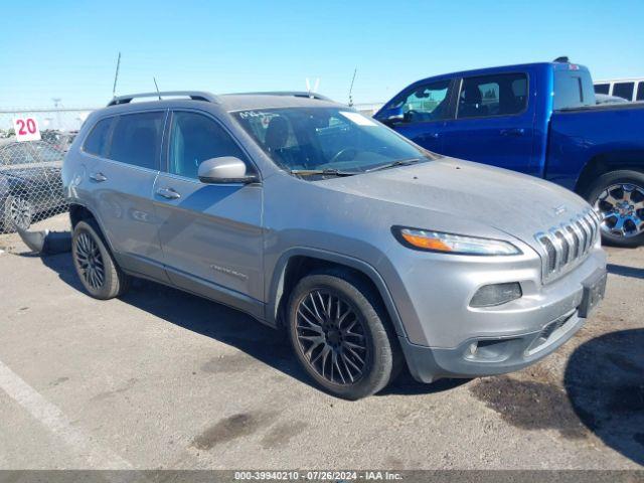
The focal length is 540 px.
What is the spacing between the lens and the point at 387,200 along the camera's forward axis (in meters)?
2.90

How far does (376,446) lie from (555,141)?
431 centimetres

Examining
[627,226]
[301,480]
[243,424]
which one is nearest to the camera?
[301,480]

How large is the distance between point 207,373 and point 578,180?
4.38 m

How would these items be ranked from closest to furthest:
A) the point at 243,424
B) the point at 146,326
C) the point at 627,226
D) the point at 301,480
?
the point at 301,480, the point at 243,424, the point at 146,326, the point at 627,226

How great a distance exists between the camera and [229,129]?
3.59 metres

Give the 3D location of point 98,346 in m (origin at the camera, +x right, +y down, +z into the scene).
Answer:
(-1.73, 0.81, 4.15)

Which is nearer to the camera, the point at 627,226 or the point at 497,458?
the point at 497,458

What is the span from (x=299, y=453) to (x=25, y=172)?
25.7 ft

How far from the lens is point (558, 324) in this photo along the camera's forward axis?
2840 mm

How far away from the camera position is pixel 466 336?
264 cm

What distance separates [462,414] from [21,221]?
7.94 m

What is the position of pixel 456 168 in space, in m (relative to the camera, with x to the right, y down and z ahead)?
(0.95, -0.52, 3.79)

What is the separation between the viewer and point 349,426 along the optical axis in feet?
9.64

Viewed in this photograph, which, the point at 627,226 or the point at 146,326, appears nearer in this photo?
the point at 146,326

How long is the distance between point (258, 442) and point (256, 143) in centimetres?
183

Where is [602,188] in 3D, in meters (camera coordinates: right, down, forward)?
(2.93, -0.55, 5.59)

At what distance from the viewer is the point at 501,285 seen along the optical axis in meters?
2.62

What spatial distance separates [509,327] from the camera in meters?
2.61

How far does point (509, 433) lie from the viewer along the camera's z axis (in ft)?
9.13

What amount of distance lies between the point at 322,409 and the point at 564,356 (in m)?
1.64

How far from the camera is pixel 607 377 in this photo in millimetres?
3221
